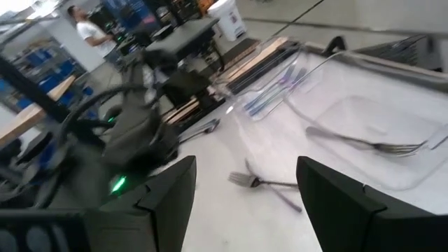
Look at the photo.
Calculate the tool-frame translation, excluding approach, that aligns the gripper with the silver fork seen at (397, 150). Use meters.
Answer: 0.284 m to the right; 0.118 m down
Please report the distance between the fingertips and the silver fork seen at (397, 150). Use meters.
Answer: ~0.400 m
